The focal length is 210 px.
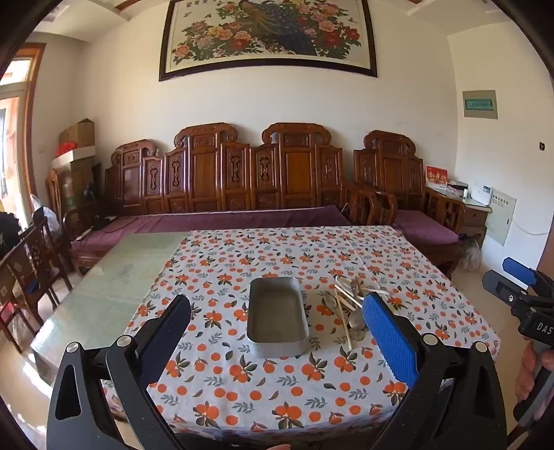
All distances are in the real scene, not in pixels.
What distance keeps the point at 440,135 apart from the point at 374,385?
2232 millimetres

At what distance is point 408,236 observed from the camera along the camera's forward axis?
108.3 cm

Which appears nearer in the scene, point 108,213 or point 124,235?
point 124,235

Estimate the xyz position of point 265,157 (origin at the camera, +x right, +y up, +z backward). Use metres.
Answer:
(-0.087, 0.580, -1.514)

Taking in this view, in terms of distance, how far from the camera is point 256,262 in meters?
0.716

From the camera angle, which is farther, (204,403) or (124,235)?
(124,235)

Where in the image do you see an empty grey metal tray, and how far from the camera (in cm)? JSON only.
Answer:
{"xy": [277, 313], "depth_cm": 49.9}

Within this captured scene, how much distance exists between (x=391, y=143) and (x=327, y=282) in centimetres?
150.2

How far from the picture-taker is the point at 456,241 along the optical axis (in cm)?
106.7

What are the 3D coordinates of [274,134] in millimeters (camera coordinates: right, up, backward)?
(-20, 765, -1480)

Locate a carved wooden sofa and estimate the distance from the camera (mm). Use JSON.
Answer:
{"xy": [242, 180], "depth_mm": 1539}

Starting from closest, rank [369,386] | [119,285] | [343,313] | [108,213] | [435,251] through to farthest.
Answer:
[369,386]
[343,313]
[119,285]
[435,251]
[108,213]

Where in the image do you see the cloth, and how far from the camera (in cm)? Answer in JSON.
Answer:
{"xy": [242, 373], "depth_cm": 34.5}

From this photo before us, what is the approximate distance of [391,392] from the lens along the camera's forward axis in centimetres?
27.6

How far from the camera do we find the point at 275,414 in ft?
0.872

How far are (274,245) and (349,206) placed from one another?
0.812 metres

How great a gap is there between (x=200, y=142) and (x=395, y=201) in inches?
55.86

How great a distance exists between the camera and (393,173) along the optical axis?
153.6cm

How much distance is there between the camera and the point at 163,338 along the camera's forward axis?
0.257 ft

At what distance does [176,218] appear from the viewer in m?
1.434
